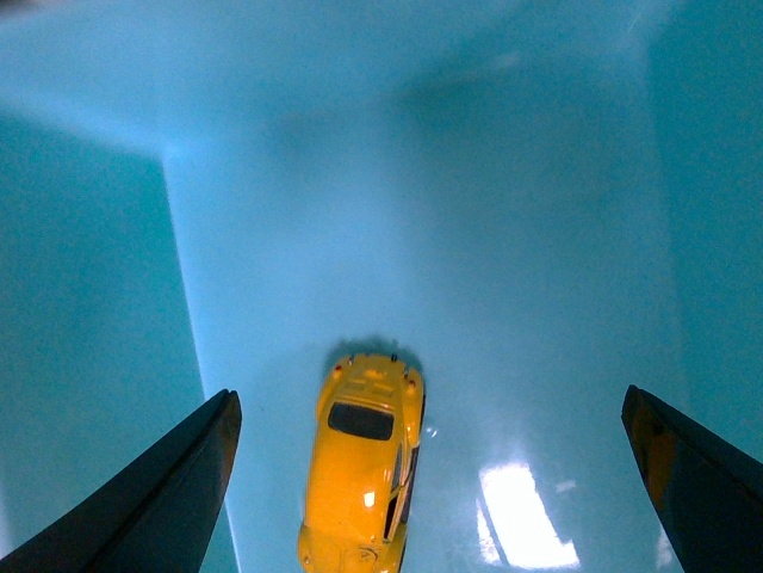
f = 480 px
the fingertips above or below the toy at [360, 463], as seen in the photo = above
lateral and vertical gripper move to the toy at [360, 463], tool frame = left 0.7 inches; down 3.2 inches
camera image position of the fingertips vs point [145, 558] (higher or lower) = higher
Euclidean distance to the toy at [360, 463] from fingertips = 3.9 inches
